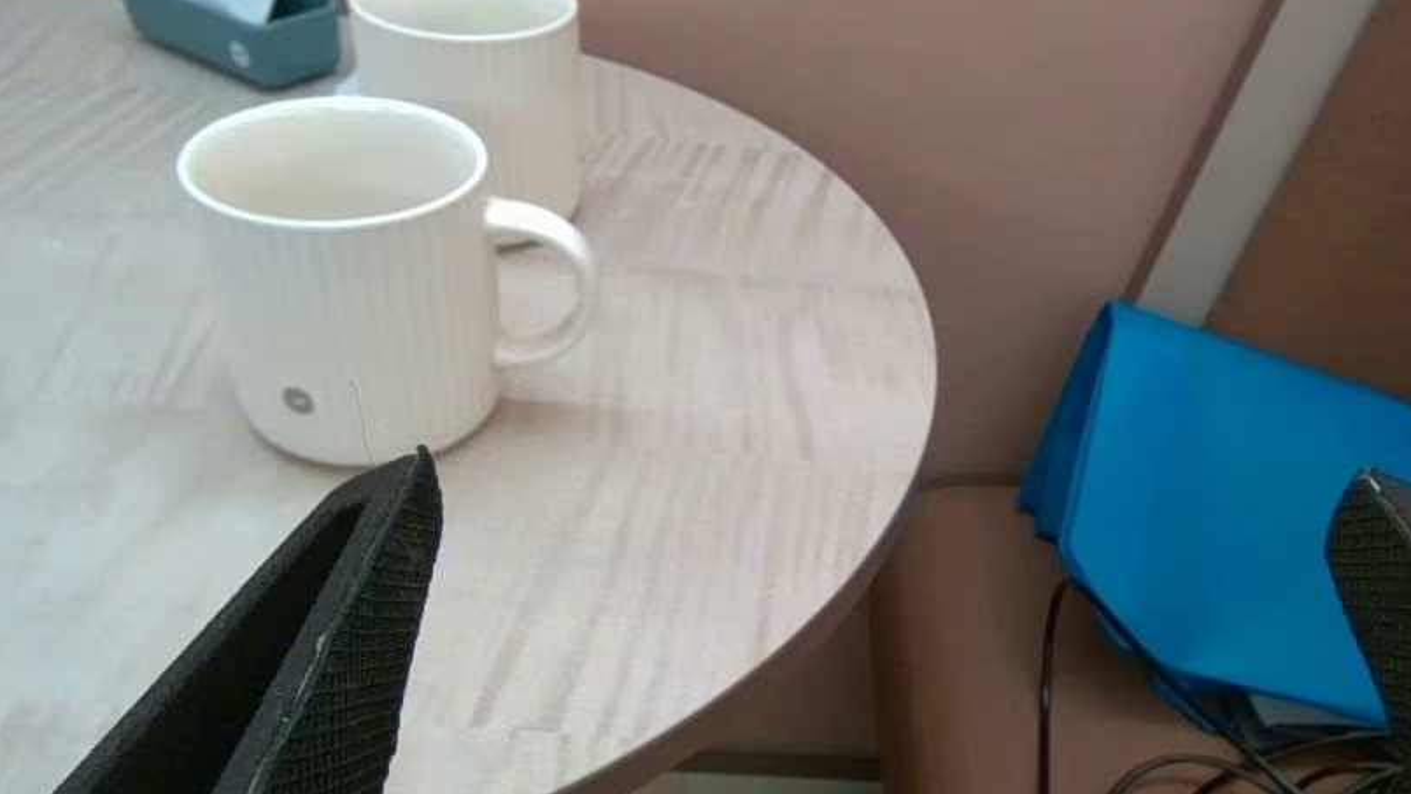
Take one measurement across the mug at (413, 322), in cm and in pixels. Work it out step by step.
Physical span ≈ 12.0 cm
Edges: (353, 97), (447, 446)
Apparent span = √((447 - 353)² + (446 - 97)²) = 361 px
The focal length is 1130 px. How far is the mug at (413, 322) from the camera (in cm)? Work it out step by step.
Depth = focal length · physical span / apparent span = 1130 · 12.0 / 361 = 37.6 cm
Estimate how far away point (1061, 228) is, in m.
0.802
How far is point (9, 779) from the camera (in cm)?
29.3
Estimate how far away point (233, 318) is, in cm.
34.5
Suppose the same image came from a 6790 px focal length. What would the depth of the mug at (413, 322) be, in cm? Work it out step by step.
Depth = focal length · physical span / apparent span = 6790 · 12.0 / 361 = 225.7 cm
